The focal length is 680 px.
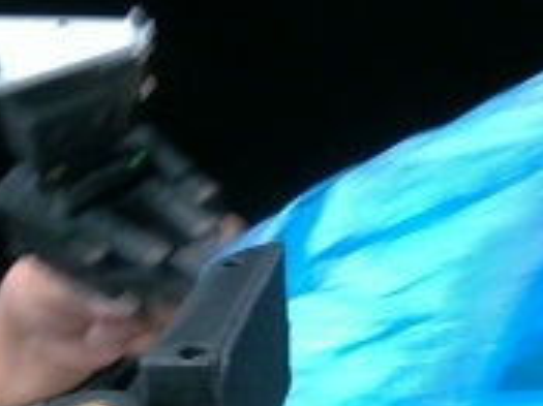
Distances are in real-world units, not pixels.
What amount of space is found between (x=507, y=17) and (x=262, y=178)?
0.556 m

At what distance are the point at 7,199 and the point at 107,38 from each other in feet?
0.249

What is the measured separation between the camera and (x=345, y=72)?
1.201 metres

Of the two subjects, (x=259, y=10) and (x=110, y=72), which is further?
(x=259, y=10)

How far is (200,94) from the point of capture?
1.153 m

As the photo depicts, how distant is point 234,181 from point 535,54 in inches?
25.24

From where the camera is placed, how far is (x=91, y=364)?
35.2 centimetres

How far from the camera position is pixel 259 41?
114.9 cm

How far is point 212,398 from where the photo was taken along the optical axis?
0.070 m

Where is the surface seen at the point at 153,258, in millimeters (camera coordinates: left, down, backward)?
(42, 21, -259)

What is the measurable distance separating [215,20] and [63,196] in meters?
0.883

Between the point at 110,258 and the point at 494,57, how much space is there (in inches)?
45.59

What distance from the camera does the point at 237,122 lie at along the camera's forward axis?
1181 mm

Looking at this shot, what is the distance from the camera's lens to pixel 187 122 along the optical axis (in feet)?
3.818

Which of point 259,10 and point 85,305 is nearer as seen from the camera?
point 85,305

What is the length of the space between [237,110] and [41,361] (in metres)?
0.841

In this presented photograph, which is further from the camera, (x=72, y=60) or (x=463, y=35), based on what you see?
(x=463, y=35)

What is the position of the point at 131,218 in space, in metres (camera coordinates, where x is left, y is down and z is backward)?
(0.055, 0.007, -0.287)

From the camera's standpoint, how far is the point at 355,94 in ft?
3.992

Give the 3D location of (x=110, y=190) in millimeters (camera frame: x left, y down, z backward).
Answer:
(65, -4, -295)

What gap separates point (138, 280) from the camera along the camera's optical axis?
25.6cm
